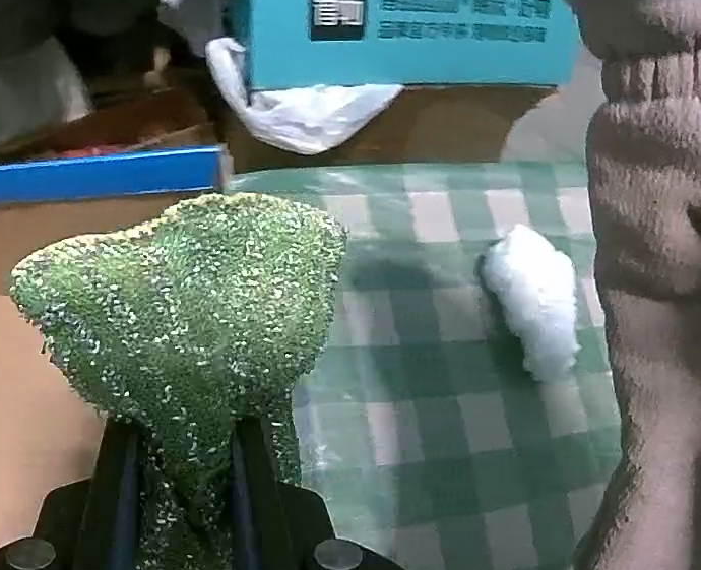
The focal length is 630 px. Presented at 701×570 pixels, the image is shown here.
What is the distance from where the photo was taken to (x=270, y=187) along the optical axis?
387mm

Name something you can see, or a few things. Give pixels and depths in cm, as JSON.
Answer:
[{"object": "green sparkly cloth", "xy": [181, 321], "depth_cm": 10.6}, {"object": "checked table", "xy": [435, 431], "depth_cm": 34.1}]

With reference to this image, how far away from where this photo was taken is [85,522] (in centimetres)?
8.2

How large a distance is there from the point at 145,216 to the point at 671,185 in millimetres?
238

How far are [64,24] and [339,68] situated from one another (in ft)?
0.863

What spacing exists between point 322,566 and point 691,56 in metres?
0.136

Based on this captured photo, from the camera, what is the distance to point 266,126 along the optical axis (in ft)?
1.758

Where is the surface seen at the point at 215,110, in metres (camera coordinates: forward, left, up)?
(0.743, 0.162, 0.219)

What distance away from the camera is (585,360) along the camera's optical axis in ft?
1.295

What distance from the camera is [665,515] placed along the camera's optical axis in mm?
133

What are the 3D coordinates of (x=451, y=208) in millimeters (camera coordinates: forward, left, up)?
(418, -70, 50)

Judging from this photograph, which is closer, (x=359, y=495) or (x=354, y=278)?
(x=359, y=495)

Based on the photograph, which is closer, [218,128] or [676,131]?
[676,131]

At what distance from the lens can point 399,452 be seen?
1.074 feet

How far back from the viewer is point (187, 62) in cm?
81.4

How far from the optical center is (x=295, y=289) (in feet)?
0.408

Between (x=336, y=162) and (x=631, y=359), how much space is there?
0.522 metres

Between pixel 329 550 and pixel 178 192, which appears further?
pixel 178 192
